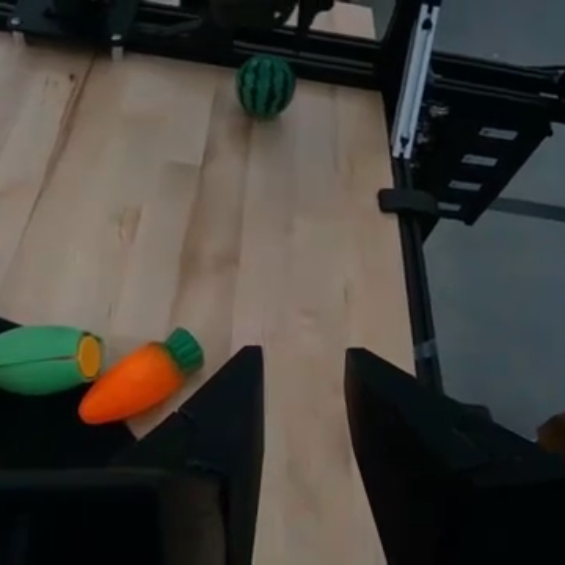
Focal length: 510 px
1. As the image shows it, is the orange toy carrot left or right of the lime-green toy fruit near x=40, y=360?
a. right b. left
a.
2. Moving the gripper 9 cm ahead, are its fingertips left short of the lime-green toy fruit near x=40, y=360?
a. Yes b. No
a.
